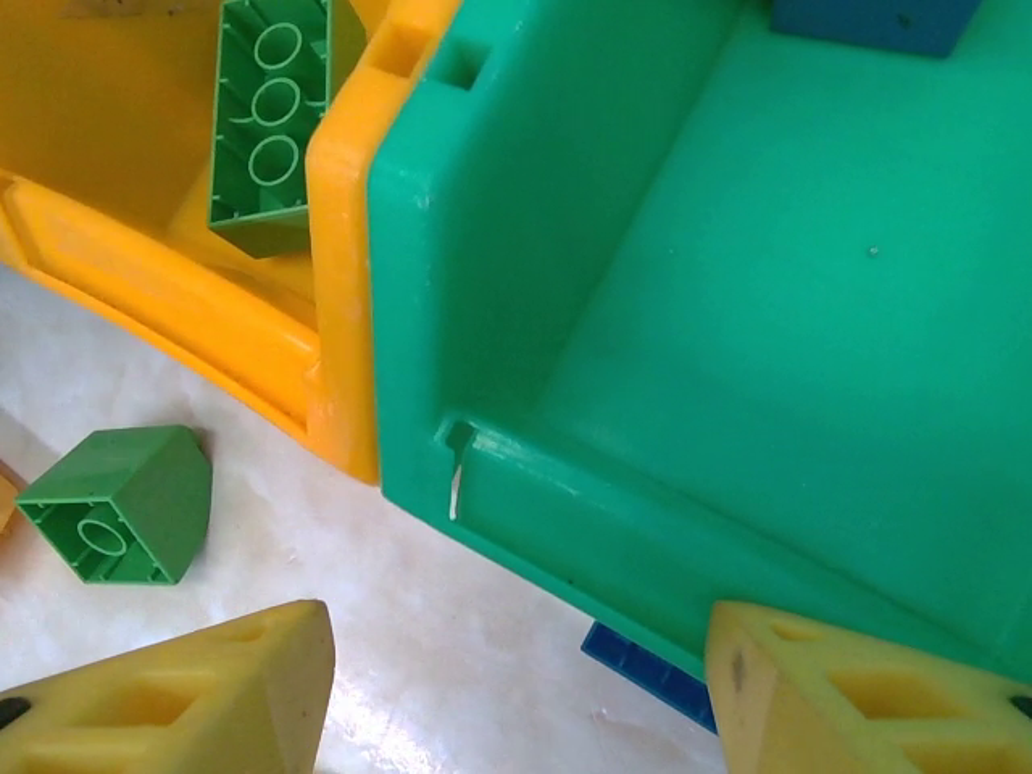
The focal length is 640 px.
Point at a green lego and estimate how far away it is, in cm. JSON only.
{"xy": [123, 503], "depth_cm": 15.0}
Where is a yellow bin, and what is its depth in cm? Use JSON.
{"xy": [210, 297], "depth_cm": 11.3}
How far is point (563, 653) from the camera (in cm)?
14.2
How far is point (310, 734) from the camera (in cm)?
8.5
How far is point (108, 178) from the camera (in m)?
0.156
